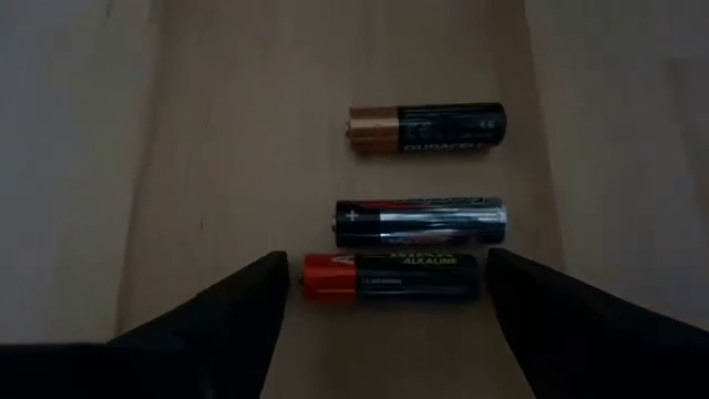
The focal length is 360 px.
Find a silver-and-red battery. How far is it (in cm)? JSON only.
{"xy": [421, 222], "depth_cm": 10.1}
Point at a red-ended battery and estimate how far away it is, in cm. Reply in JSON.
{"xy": [390, 276], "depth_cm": 10.0}
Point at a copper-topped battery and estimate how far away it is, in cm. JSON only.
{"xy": [427, 129], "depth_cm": 10.8}
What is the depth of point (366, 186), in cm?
11.6
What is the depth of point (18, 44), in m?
0.132
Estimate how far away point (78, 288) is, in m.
0.110
